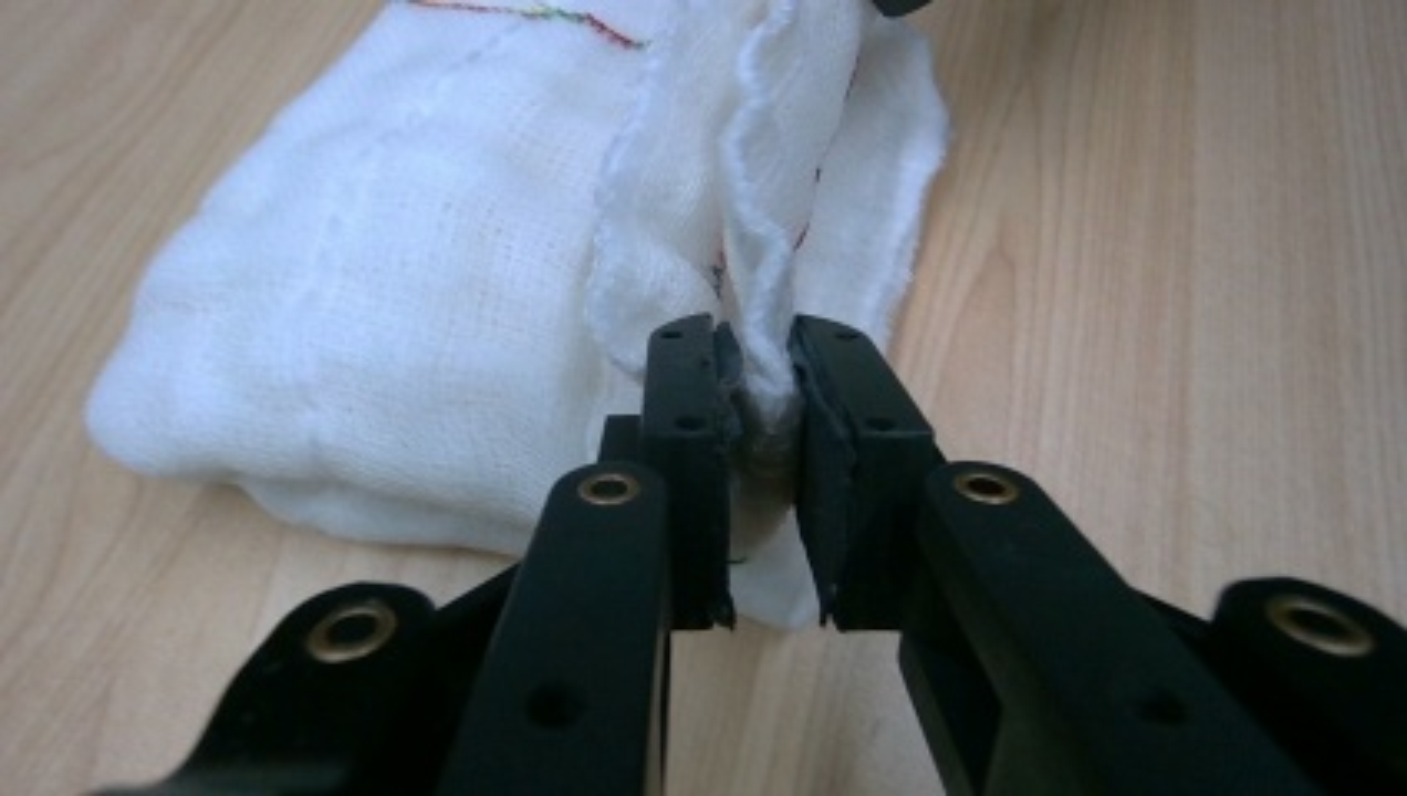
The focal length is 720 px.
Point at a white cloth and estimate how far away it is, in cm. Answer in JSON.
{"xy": [489, 207], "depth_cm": 10.9}
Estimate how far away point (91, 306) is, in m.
0.159
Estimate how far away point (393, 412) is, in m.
0.098
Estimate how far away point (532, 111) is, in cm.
12.1
